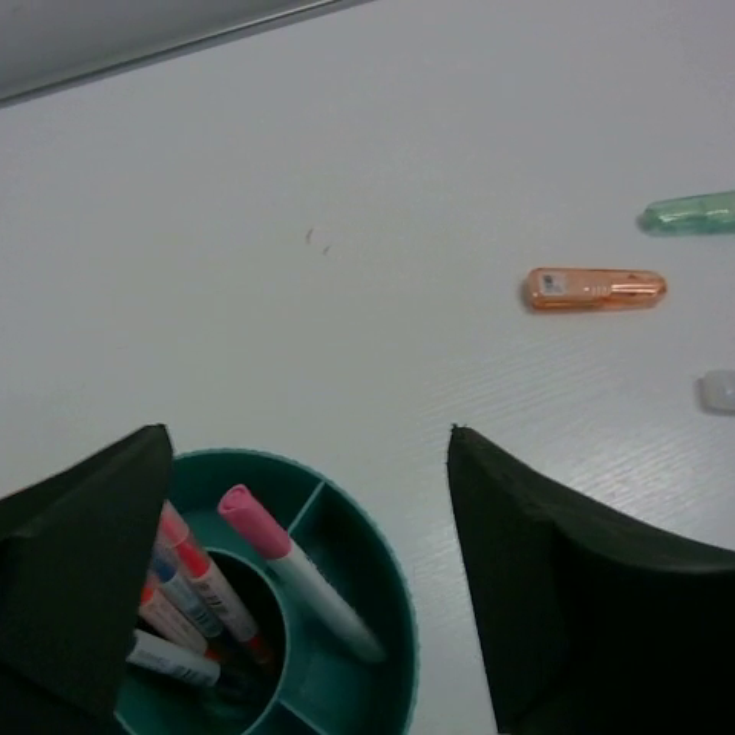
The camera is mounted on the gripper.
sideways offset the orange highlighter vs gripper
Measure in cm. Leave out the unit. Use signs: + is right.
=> 17.0
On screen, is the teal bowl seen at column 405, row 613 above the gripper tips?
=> no
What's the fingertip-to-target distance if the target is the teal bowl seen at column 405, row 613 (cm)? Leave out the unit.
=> 10.6
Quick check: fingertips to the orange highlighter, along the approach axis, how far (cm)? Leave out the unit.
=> 18.9
